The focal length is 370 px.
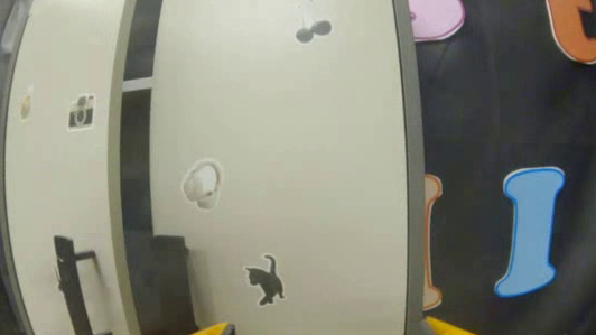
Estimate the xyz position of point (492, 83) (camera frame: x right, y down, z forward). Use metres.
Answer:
(0.367, -0.186, 0.595)

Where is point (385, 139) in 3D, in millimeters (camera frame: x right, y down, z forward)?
(79, -29, 315)

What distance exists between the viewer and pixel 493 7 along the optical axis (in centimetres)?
58.8

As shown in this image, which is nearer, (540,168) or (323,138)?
(323,138)

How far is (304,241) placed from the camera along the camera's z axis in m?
0.320

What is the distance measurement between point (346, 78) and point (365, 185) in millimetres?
113

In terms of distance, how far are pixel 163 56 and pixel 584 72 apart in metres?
0.781

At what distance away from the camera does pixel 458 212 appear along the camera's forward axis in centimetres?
61.8

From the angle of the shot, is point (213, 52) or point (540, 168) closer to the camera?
point (213, 52)

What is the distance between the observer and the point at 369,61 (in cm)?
31.8

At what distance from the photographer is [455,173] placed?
2.019 ft

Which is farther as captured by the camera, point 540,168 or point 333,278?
point 540,168

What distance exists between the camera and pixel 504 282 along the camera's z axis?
613 millimetres

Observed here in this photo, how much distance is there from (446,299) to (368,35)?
0.592 meters

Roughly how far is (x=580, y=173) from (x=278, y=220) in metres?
0.648

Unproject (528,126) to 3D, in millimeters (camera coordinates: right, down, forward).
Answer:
(442, -95, 586)

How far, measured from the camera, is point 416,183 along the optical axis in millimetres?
314

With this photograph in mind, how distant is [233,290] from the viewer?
0.327 m

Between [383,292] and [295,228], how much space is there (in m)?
0.109

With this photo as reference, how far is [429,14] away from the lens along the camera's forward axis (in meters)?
0.611

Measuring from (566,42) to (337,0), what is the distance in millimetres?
585
